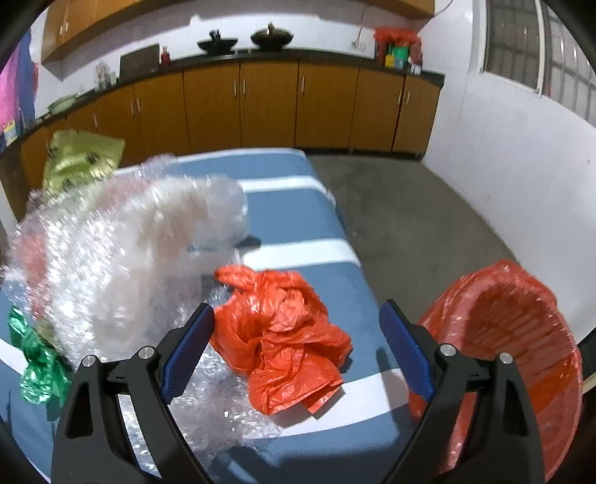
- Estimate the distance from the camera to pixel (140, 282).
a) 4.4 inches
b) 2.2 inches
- a
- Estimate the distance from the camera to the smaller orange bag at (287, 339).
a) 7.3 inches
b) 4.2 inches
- b
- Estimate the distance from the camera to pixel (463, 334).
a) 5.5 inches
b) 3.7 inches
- a
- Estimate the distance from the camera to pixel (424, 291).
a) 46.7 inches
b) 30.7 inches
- b
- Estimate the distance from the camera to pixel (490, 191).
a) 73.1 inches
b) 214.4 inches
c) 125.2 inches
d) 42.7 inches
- d
